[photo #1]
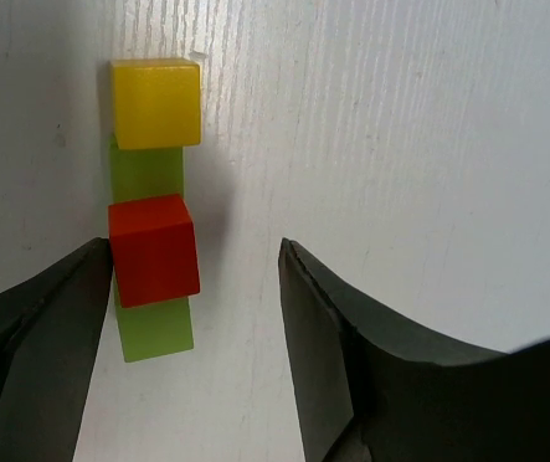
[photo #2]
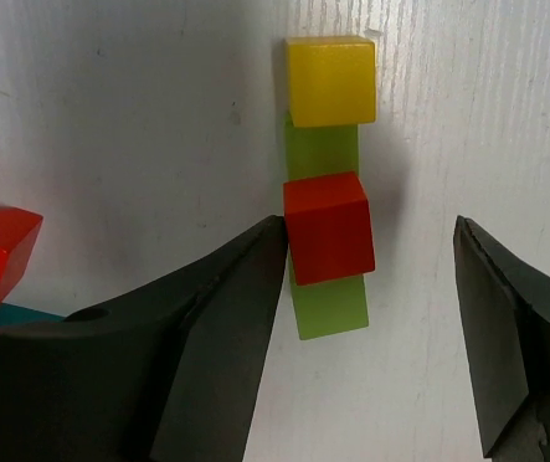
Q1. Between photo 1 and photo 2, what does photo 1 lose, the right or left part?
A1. Left

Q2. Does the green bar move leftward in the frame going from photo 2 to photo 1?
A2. Yes

